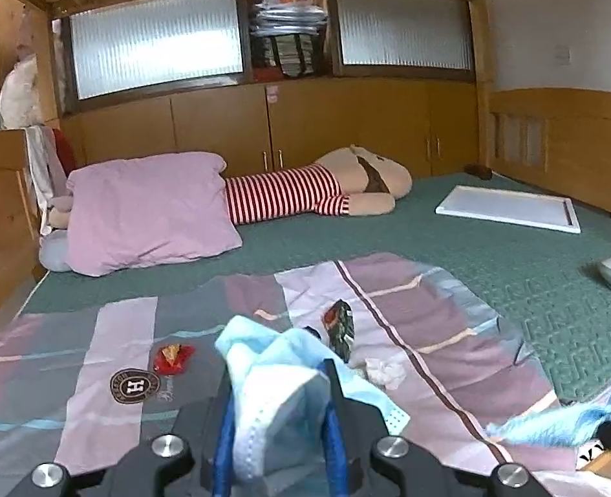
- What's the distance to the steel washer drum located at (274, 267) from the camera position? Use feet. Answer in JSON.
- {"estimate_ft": null}
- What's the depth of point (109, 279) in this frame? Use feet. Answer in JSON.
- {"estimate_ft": 3.1}
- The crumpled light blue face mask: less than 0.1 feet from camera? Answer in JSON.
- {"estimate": false}
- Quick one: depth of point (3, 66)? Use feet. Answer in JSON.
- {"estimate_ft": 4.0}
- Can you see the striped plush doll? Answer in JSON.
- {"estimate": true}
